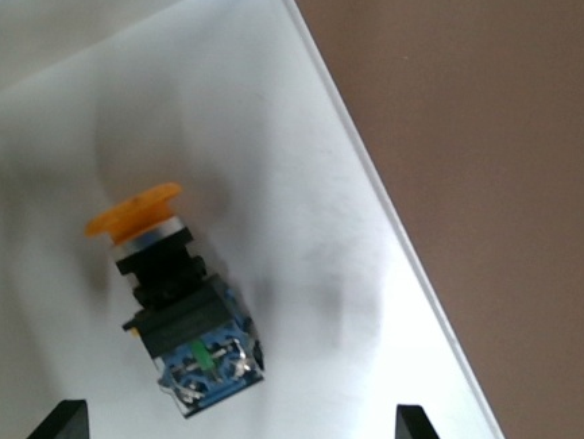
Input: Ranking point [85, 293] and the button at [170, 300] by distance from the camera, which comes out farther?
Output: Point [85, 293]
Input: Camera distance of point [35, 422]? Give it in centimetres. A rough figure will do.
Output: 22 cm
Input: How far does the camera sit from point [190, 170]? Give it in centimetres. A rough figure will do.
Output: 22 cm
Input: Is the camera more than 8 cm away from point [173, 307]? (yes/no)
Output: Yes
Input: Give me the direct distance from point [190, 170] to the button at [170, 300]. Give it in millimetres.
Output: 60 mm
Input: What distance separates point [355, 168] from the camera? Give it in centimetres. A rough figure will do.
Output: 22 cm
